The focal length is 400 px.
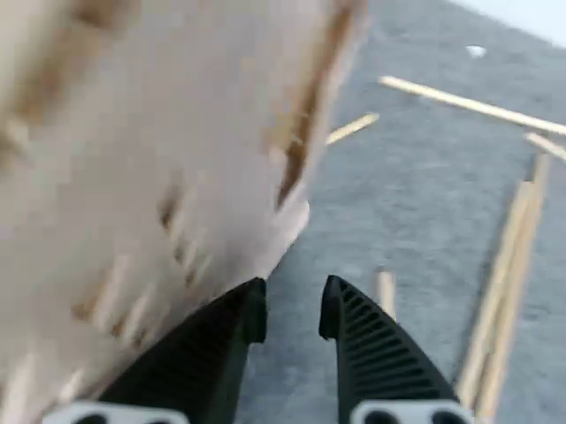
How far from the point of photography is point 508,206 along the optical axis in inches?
8.86

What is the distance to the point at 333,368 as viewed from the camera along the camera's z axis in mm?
172

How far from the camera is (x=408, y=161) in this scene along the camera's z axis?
0.236 meters

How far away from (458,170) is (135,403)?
0.695 ft

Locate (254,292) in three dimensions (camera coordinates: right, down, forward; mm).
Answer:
(-12, 24, 118)

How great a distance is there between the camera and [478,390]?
0.567 ft

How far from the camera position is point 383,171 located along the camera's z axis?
230 mm

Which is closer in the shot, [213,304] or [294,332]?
[213,304]

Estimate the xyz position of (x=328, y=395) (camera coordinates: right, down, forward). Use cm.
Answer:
(1.4, 7.6, 16.6)

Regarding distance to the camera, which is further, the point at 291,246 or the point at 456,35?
the point at 456,35

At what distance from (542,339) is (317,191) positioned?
13.0 cm

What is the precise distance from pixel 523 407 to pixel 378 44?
9.46 inches

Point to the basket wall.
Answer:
(150, 185)

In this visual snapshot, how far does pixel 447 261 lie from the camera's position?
204mm

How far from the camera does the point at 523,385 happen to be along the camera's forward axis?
0.576 ft

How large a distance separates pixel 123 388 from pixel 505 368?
0.544 feet

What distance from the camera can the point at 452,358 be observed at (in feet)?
0.587
